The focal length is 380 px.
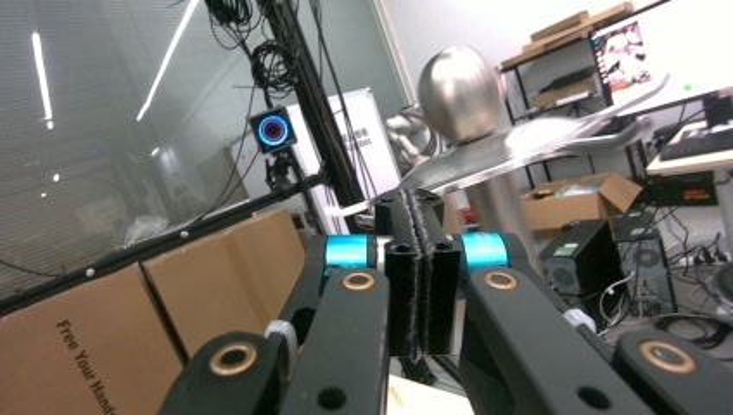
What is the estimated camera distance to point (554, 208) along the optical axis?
2416 millimetres

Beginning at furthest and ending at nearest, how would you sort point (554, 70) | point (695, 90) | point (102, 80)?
point (554, 70) → point (102, 80) → point (695, 90)

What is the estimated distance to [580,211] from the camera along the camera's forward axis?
228.6 cm

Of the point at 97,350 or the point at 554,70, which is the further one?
the point at 554,70

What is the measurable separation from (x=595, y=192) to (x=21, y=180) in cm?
331.0

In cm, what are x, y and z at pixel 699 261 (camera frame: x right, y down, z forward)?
(150.8, 24.8, 168.3)

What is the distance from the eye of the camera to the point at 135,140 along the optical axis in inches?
96.21

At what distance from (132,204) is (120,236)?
0.683 ft

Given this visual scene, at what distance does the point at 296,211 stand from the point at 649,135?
2.329 metres

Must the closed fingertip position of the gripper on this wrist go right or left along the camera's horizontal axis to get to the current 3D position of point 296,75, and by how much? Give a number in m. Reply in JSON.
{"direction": "left", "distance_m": 0.258}

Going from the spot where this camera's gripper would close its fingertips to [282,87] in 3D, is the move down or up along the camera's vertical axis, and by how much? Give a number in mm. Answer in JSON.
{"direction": "up", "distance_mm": 437}

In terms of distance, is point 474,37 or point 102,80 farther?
point 474,37

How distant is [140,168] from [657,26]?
9.099ft

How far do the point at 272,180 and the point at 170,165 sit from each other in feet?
5.253

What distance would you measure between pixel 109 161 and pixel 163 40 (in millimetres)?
931

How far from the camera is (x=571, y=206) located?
7.633 ft

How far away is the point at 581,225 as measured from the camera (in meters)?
1.696

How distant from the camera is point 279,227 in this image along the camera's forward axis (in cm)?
207.2

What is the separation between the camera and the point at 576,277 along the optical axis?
4.775 ft

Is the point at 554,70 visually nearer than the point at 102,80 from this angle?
No

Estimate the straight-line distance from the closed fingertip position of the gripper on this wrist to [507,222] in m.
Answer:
0.053

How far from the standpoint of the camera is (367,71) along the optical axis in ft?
11.211

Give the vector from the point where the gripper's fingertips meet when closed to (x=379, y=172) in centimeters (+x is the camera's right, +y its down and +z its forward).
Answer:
(8.0, -24.2, 239.5)

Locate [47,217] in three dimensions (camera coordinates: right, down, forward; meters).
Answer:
(-1.839, 0.057, 2.146)

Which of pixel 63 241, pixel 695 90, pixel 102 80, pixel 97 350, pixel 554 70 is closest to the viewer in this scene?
pixel 695 90

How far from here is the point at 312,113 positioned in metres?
1.389

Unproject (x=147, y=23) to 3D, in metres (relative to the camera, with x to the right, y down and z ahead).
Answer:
(-1.495, -1.258, 2.544)
